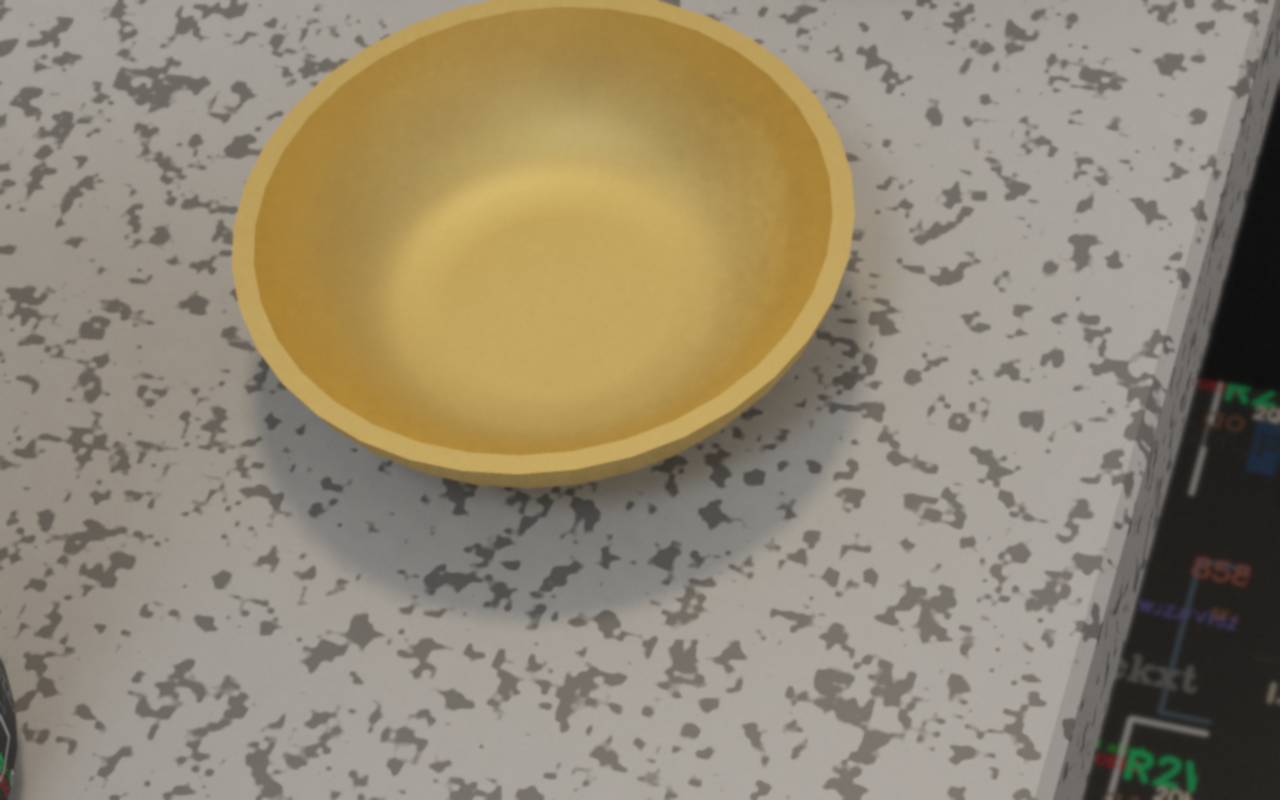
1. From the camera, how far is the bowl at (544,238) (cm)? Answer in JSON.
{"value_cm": 54.0}
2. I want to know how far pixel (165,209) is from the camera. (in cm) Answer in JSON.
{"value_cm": 55.6}
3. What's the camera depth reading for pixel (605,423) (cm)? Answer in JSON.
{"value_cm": 51.9}
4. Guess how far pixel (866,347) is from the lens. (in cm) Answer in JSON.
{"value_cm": 52.8}
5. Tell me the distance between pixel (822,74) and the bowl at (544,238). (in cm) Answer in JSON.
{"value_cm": 5.1}
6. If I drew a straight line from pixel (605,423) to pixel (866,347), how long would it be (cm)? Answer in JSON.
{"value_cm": 3.9}
